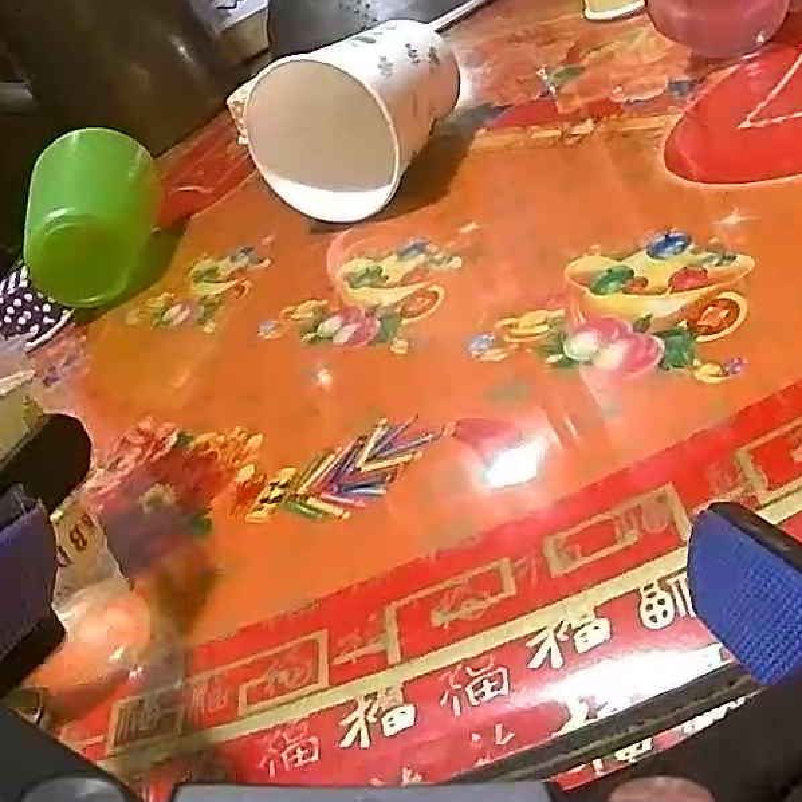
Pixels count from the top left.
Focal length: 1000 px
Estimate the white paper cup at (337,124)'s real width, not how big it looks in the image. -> 2.6 in
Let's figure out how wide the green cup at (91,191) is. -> 2.6 in
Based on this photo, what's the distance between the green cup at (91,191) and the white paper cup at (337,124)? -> 6.1 in
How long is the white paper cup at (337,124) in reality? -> 3.7 in
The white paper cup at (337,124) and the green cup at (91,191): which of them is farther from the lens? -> the green cup
